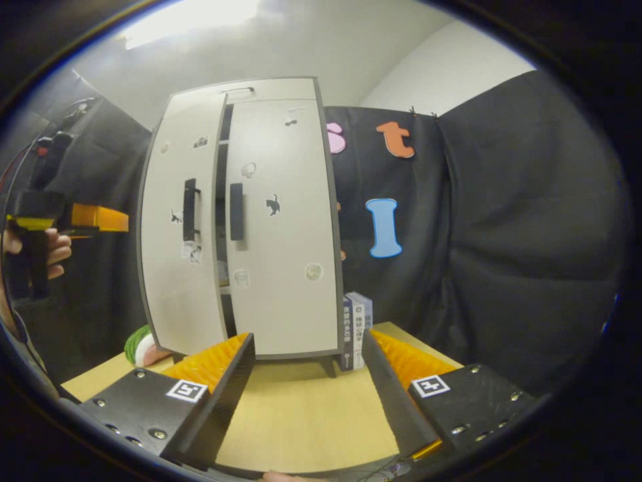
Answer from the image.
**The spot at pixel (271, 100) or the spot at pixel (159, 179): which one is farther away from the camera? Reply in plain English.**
Comparing the spot at pixel (271, 100) with the spot at pixel (159, 179), the object at greater depth is the spot at pixel (271, 100).

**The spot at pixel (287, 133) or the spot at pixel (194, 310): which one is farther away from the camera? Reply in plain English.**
Comparing the spot at pixel (287, 133) with the spot at pixel (194, 310), the object at greater depth is the spot at pixel (287, 133).

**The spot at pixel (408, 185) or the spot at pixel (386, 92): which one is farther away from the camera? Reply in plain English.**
Comparing the spot at pixel (408, 185) with the spot at pixel (386, 92), the object at greater depth is the spot at pixel (386, 92).

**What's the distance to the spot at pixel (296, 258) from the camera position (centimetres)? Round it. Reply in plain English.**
The camera's distance to the spot at pixel (296, 258) comes out to 47 centimetres.

